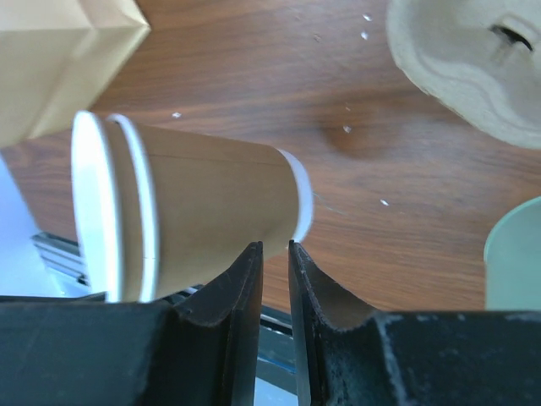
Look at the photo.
In the depth comparison of pixel (297, 37) and pixel (276, 228), the closer one is pixel (276, 228).
In the depth comparison of pixel (35, 212) and pixel (79, 143), the closer one is pixel (79, 143).
In the depth comparison of pixel (485, 66) and pixel (226, 133), the closer one is pixel (485, 66).
The picture puts pixel (136, 301) at a depth of 12.8 cm.
Taking depth into account, pixel (136, 301) and pixel (297, 37) are 20.3 cm apart.
